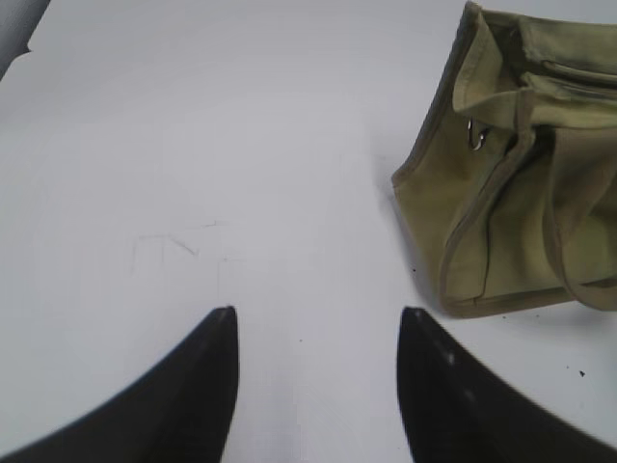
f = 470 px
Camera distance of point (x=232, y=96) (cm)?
It's about 60.2 centimetres away.

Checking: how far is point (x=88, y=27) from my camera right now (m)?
About 0.715 metres.

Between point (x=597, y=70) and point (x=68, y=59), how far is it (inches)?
25.0 inches

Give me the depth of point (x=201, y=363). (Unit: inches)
Roughly 3.5 inches from the viewpoint.

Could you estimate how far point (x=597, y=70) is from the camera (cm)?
It's about 29.4 centimetres away.

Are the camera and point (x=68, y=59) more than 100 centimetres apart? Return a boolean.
False

